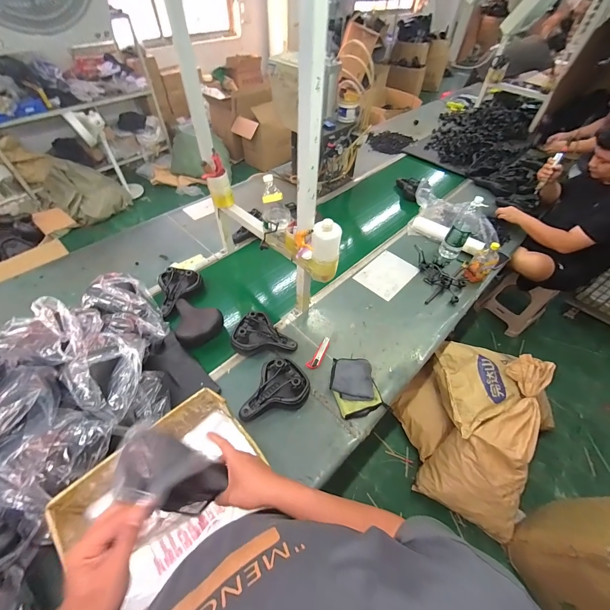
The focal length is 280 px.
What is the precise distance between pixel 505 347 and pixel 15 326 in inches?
109.83

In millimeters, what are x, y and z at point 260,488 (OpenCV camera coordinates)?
(-77, 315, 488)

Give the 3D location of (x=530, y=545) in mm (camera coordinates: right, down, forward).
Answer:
(925, 988, 1161)

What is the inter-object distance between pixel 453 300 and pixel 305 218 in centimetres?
84.4

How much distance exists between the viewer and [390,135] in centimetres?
242.1

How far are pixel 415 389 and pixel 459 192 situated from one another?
1.348 metres

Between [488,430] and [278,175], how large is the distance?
1926 millimetres

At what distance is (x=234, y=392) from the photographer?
41.20 inches

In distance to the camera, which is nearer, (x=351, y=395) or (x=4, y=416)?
(x=4, y=416)

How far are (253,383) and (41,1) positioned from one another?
3.669ft

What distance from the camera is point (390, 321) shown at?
1226 millimetres

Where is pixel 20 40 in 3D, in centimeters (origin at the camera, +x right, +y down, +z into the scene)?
(-67.2, -62.4, 66.9)

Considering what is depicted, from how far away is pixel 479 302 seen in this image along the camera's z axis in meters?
2.192

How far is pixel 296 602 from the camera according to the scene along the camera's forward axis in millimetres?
209

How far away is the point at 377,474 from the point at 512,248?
1473mm

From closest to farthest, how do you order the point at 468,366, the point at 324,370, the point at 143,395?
the point at 143,395 < the point at 324,370 < the point at 468,366

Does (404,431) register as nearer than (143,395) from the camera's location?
No

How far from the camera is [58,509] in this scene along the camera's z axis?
0.648 meters

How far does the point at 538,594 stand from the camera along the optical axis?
3.602 feet

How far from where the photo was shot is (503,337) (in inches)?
84.13

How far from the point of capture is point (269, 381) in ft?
3.224

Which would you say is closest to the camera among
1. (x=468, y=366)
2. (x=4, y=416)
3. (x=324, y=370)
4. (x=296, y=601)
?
(x=296, y=601)
